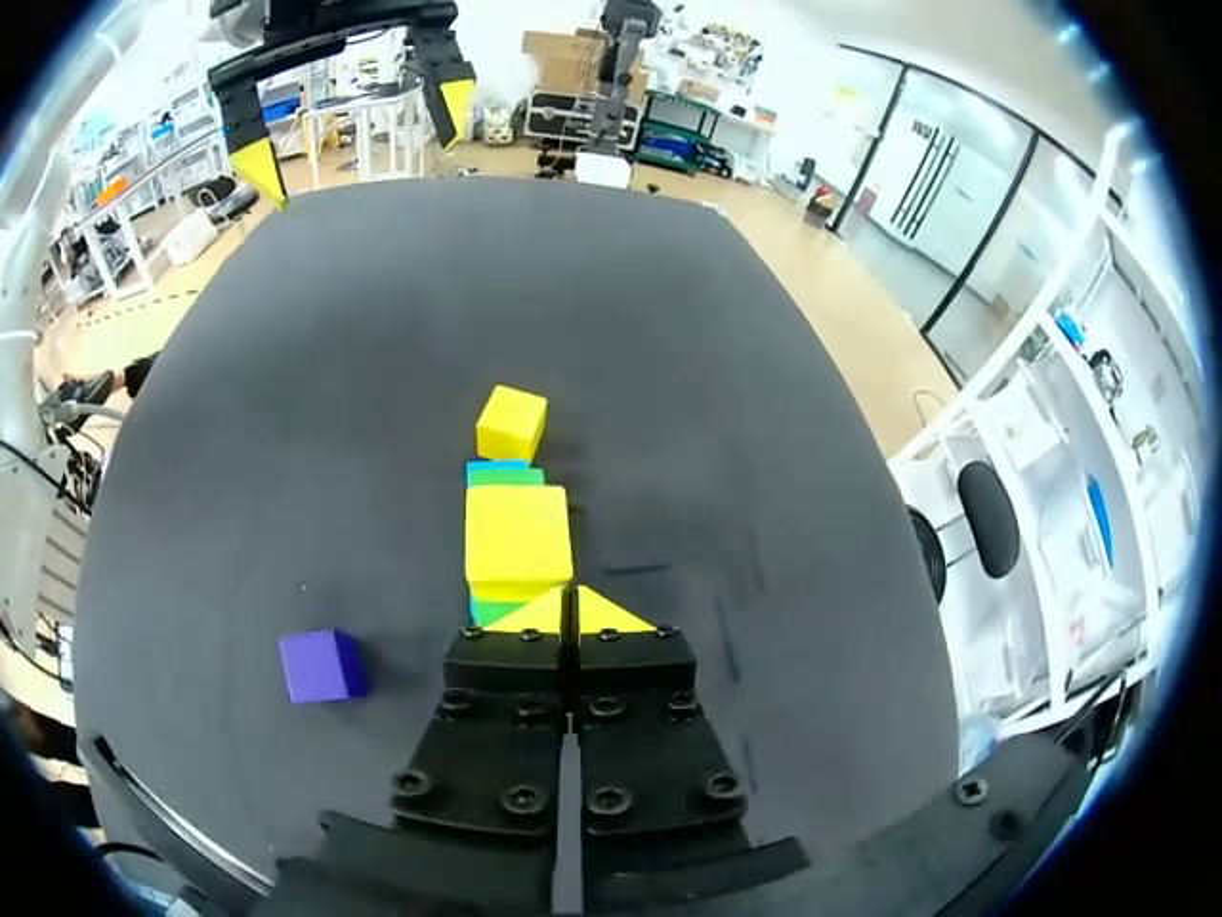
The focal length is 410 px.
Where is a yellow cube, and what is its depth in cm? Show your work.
Pixel: (510, 421)
Edges: (479, 417), (541, 435)
Apparent span = √((541 − 479)² + (435 − 417)²) = 65 px
Physical span ≈ 3.4 cm
Depth = focal length × physical span / apparent span = 410 × 3.4 / 65 = 21.4 cm
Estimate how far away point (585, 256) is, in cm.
36.5
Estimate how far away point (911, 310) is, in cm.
240.2
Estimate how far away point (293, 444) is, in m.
0.202
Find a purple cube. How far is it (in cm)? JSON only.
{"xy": [319, 660], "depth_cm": 12.1}
